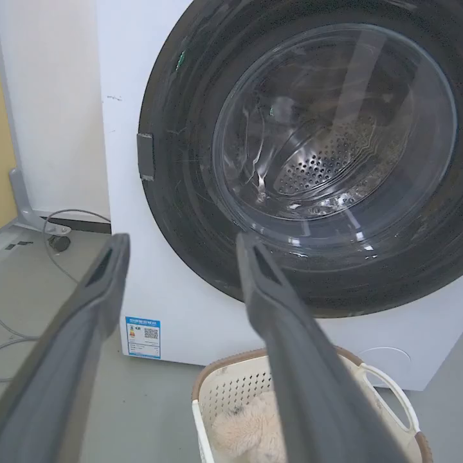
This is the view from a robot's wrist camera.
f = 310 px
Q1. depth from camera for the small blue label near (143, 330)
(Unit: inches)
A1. 23.7 in.

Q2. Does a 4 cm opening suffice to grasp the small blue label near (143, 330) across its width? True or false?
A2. false

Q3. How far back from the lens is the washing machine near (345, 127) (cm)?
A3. Estimated at 43.9 cm.

